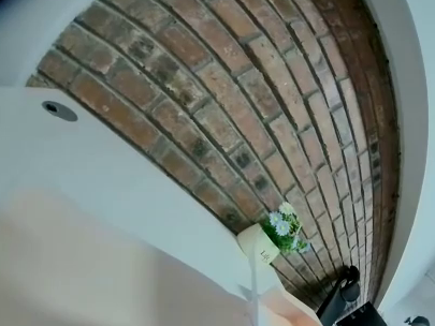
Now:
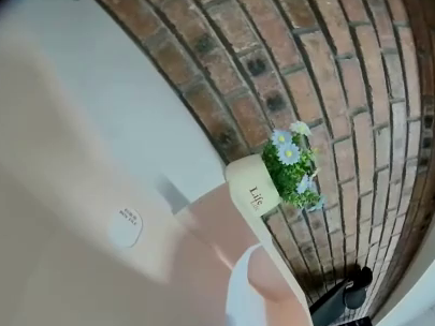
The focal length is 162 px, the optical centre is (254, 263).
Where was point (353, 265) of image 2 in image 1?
[342, 267]
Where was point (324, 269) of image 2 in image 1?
[319, 278]
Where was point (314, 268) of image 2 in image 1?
[311, 279]
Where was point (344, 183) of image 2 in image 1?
[318, 218]
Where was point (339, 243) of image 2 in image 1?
[326, 256]
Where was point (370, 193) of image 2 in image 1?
[339, 216]
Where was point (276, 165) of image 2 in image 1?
[277, 238]
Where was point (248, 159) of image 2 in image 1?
[252, 229]
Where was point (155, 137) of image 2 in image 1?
[215, 256]
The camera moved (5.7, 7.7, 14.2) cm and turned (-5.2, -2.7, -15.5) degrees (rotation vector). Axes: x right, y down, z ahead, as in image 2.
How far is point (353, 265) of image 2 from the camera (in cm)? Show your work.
Same point in image 1: (342, 267)
Lens distortion: too large to triangulate
Depth by eye ≈ 72.9 cm
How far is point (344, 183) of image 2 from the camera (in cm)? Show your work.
Same point in image 1: (318, 218)
Lens distortion: too large to triangulate
Depth by eye ≈ 38.5 cm
